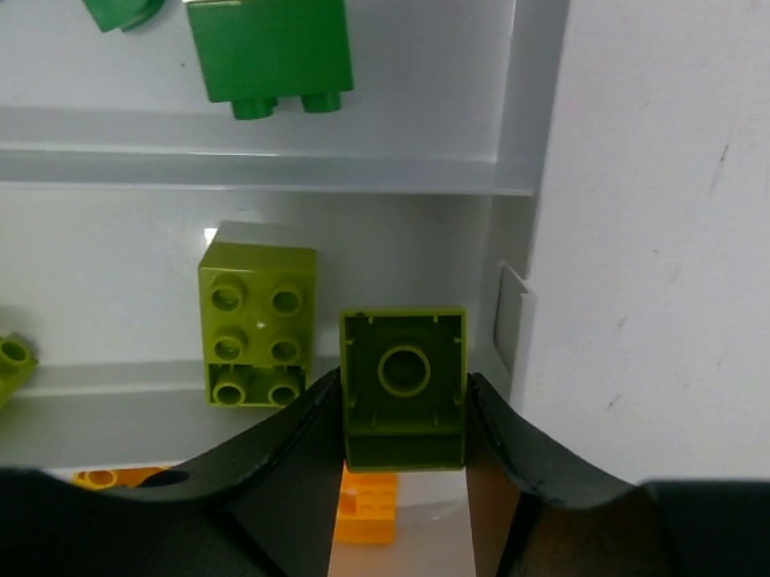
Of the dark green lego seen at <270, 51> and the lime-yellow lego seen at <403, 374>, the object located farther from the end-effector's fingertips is the dark green lego.
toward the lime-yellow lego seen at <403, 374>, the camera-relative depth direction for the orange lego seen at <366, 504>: closer
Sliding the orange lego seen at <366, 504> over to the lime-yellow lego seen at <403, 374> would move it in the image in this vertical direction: up.
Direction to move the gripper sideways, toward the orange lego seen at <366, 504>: left.
